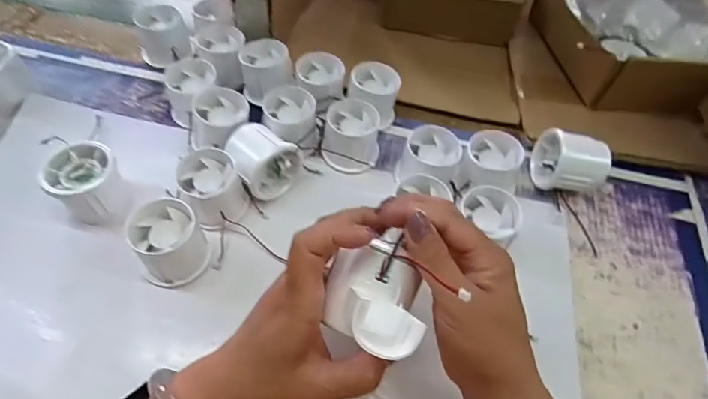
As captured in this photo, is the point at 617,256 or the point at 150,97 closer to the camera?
the point at 617,256

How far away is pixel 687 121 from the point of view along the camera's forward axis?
475 millimetres

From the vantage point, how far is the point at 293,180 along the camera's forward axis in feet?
1.334

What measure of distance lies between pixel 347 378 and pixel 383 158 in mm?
255

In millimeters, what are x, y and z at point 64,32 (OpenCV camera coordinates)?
(-361, -208, 528)

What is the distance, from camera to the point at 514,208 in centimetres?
35.8

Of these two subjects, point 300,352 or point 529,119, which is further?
point 529,119

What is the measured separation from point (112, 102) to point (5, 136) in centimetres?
10.3

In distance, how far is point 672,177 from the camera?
44.8 centimetres

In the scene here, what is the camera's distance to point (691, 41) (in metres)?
0.492

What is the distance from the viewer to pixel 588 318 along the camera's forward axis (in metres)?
0.356

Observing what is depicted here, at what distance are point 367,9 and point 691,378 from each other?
1.813ft

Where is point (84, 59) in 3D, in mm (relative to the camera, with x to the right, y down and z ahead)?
(-320, -166, 502)

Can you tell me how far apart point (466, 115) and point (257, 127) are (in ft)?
0.780

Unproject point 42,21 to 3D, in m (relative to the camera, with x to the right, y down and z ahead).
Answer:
(-0.400, -0.228, 0.542)

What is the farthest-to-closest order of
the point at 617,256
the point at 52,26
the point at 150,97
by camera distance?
1. the point at 52,26
2. the point at 150,97
3. the point at 617,256

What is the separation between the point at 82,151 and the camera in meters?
0.364

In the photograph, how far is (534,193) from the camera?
42.5 centimetres

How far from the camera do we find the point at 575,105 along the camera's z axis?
488mm

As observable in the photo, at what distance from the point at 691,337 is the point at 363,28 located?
0.494 meters

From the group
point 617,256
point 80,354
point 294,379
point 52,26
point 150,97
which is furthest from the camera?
point 52,26

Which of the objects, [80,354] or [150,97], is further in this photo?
[150,97]

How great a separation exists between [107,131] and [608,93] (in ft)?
1.744
